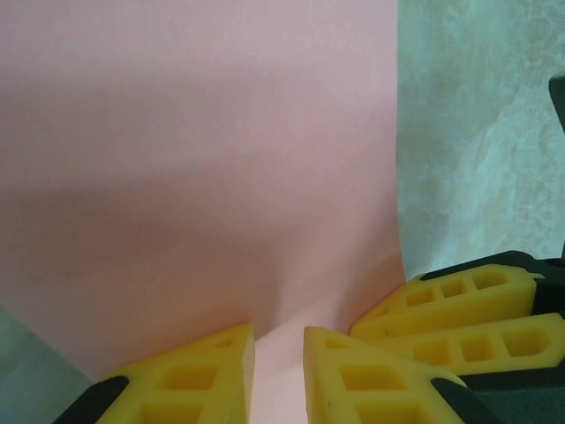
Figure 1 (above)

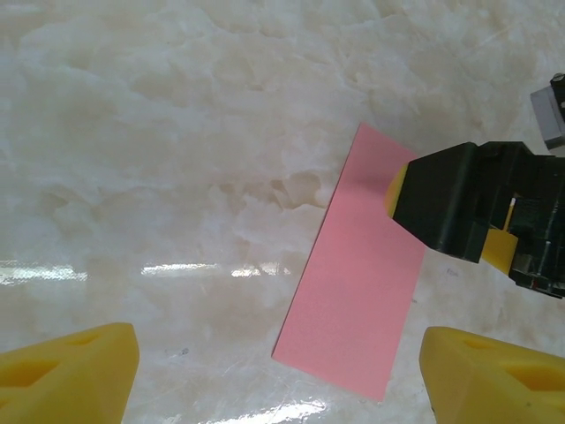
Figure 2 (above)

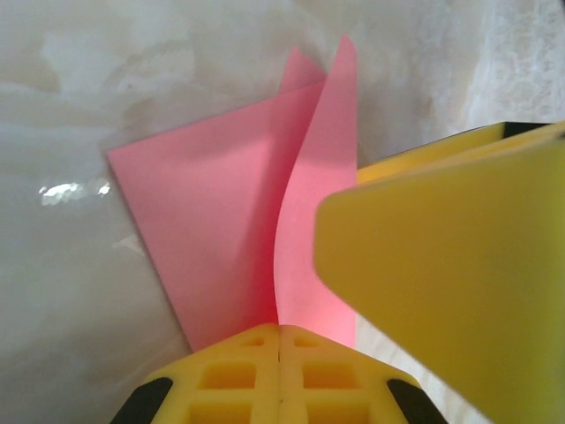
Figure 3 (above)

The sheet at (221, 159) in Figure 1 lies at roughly 86 millimetres from the camera.
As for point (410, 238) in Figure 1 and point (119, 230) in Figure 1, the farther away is point (410, 238) in Figure 1.
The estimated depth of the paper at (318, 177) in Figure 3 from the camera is 108 millimetres.
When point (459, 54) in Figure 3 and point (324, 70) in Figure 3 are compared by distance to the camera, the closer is point (324, 70) in Figure 3.
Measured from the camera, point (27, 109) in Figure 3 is 61 millimetres away.
